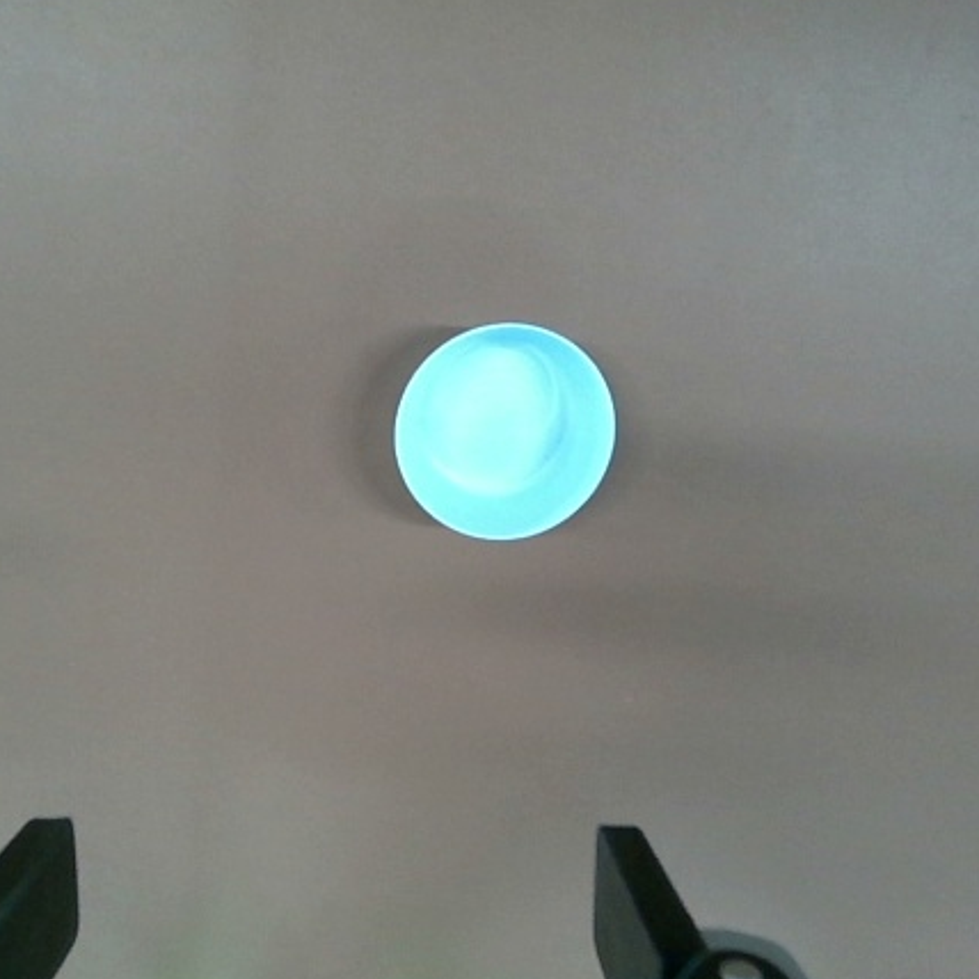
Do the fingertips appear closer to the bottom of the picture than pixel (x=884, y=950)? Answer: no
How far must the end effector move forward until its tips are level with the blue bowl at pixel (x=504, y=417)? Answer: 365 mm
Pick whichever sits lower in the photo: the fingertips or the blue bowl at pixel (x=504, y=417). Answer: the fingertips
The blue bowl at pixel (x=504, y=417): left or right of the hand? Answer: right
